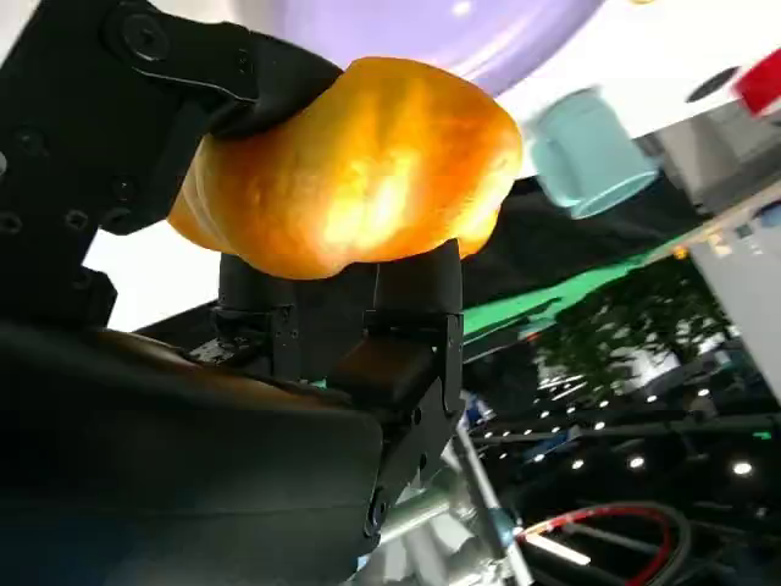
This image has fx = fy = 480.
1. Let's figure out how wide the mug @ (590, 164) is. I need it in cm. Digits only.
8.3
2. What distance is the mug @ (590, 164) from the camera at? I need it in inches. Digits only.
15.9
